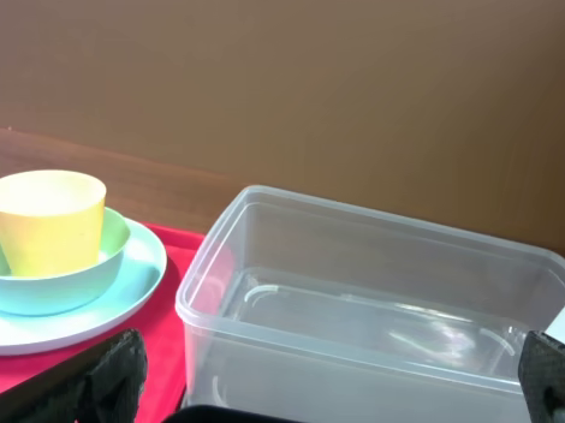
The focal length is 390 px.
Prompt: How far does the hand need to go straight ahead to be even with the cup @ (43, 204)?
Response: 20.1 centimeters

Prompt: how far is the bowl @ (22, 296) away from the gripper tips
Response: 28.5 centimeters

Prompt: Is the cup @ (43, 204) left or right of the gripper, and by how much?
Response: left: 22.7 centimeters

